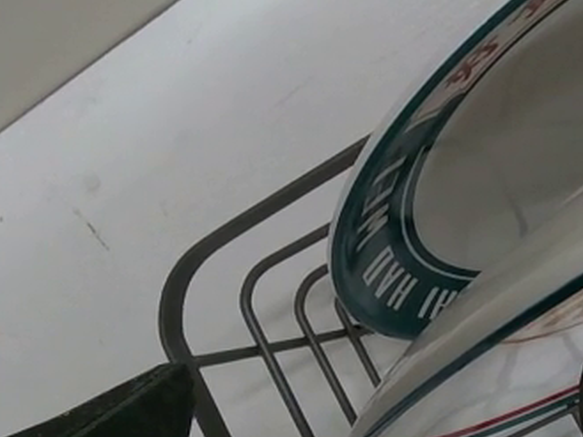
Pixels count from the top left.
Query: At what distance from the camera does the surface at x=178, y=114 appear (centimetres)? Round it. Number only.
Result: 32
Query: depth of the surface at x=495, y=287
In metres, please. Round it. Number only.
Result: 0.09
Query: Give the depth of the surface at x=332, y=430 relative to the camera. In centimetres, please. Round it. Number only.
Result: 28
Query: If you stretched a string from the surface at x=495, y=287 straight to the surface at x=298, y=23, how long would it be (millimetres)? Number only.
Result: 233
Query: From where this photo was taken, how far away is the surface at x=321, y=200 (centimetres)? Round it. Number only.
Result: 30
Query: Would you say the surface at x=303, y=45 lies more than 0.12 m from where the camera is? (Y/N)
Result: Y
